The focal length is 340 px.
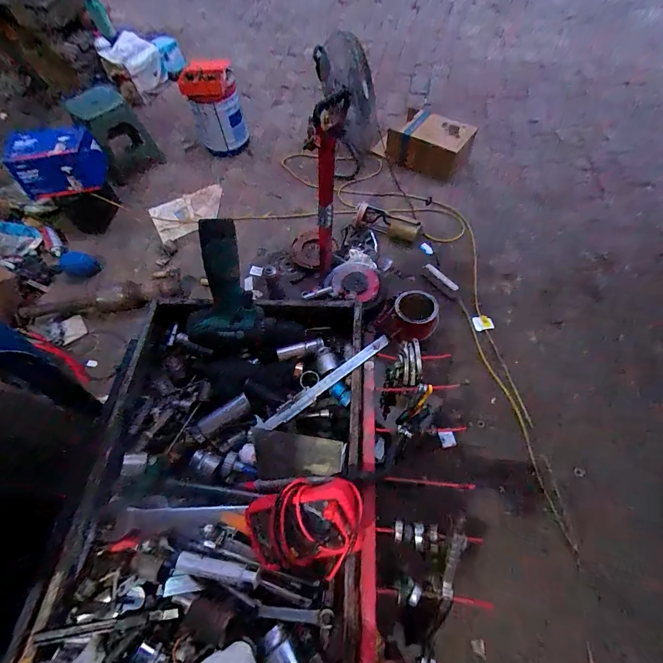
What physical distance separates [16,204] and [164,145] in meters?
0.825

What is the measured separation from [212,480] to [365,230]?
1381mm

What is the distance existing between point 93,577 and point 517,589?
1135mm

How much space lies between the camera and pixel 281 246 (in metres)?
1.644

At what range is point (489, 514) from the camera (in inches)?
43.72

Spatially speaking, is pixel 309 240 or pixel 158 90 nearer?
pixel 309 240

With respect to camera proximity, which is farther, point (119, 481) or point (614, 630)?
point (614, 630)

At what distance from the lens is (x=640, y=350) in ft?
4.117

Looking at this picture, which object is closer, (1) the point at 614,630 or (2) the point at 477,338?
(1) the point at 614,630

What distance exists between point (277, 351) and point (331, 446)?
18.7cm

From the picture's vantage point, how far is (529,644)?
944mm

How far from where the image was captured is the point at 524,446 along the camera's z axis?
1130 millimetres

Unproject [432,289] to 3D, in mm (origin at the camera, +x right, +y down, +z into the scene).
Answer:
(446, -186, 1515)

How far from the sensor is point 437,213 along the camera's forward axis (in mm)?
1773

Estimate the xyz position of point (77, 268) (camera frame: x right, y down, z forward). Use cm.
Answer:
(-114.4, -28.4, 154.8)

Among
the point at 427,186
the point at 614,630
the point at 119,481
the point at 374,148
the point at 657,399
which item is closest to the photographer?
the point at 119,481

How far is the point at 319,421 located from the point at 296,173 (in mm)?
1686

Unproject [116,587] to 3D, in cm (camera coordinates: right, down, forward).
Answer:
(-26.3, 31.3, 41.9)

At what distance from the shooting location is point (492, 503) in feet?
3.677

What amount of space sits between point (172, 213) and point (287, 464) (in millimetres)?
1662

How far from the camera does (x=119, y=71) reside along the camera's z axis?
6.509 ft

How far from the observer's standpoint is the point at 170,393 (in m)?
0.536

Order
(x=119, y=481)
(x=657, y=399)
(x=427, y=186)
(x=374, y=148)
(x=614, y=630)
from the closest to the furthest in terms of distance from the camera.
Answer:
(x=119, y=481) → (x=614, y=630) → (x=657, y=399) → (x=427, y=186) → (x=374, y=148)
